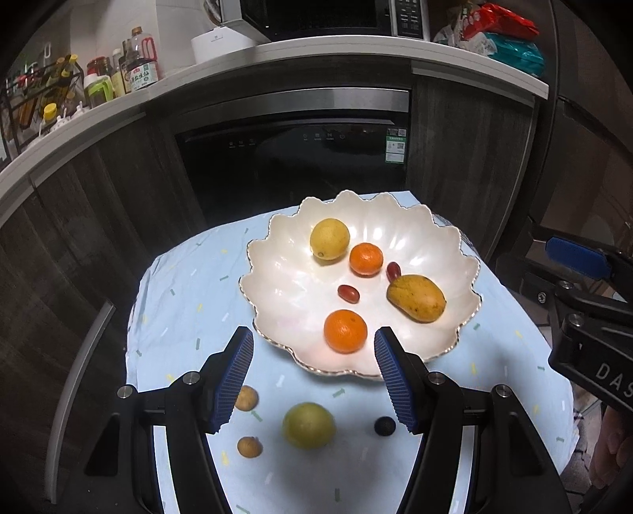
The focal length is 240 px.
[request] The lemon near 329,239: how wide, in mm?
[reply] Close to 56 mm.
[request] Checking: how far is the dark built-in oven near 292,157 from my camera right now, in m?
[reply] Roughly 0.525 m from the viewpoint.
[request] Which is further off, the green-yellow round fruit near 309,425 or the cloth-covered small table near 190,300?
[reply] My answer is the cloth-covered small table.
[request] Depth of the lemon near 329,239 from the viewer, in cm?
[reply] About 31.7 cm from the camera.
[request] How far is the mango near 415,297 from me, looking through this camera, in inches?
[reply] Approximately 10.0 in.
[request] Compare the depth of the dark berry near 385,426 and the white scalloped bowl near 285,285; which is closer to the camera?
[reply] The dark berry, it seems.
